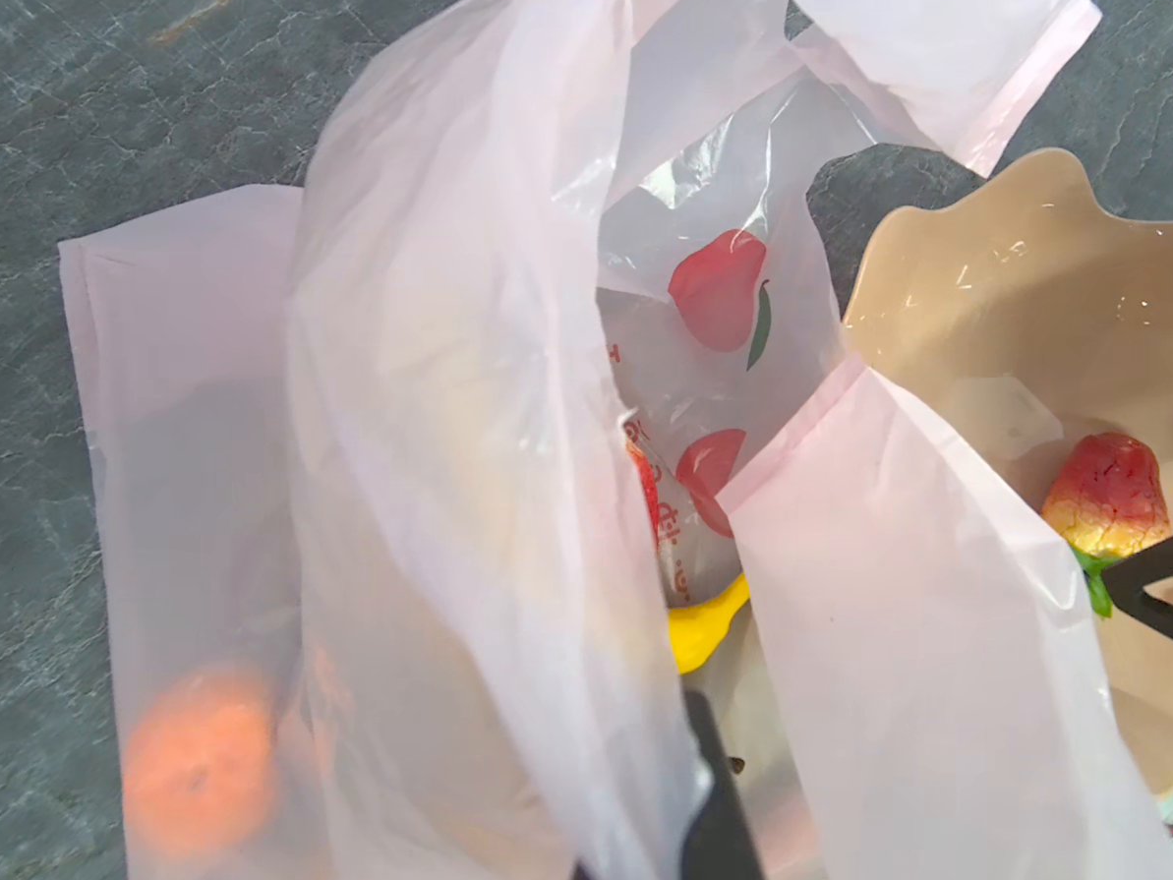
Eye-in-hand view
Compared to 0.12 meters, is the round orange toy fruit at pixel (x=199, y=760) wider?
No
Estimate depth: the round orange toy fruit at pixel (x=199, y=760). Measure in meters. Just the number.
0.263
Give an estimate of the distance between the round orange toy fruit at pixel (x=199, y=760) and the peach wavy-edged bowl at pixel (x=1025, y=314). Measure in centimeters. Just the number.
42.2
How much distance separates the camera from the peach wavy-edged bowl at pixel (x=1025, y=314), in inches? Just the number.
13.7
